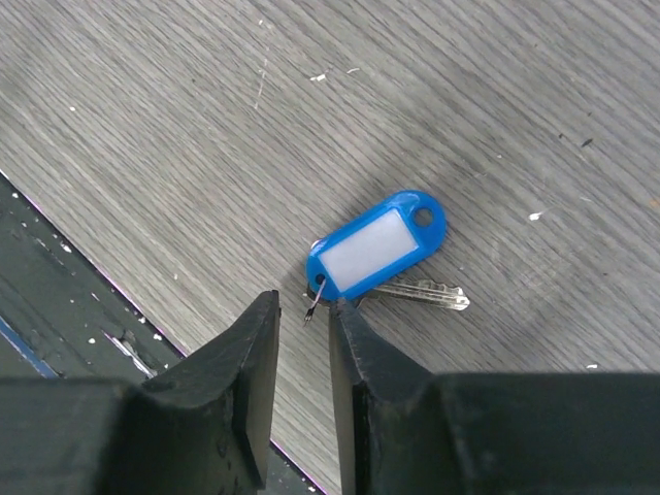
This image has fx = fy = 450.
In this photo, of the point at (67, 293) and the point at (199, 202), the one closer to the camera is the point at (199, 202).
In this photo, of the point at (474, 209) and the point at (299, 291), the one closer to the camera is the point at (474, 209).
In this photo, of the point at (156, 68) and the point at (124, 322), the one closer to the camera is the point at (156, 68).
